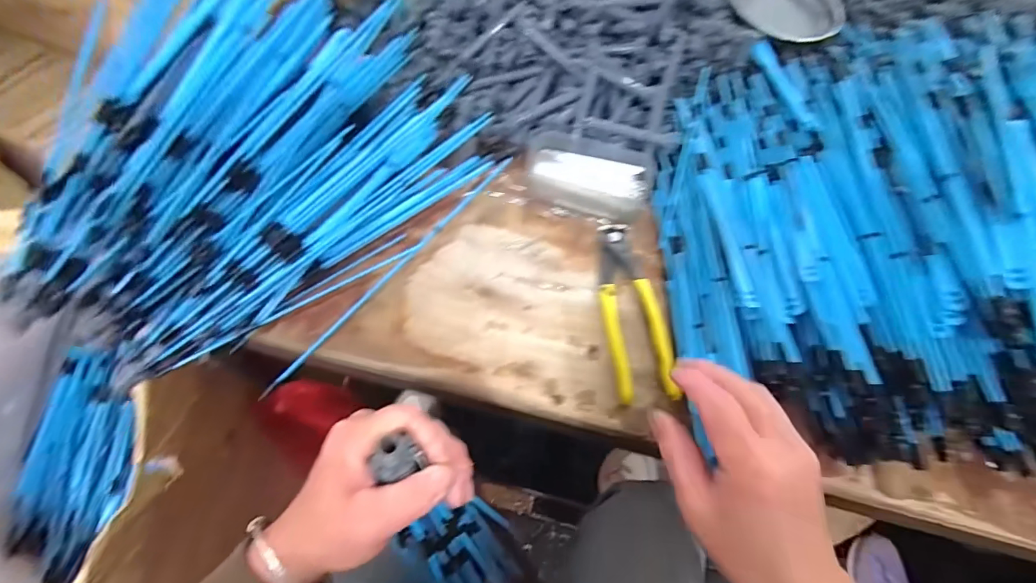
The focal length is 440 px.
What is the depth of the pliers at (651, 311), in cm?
38.1
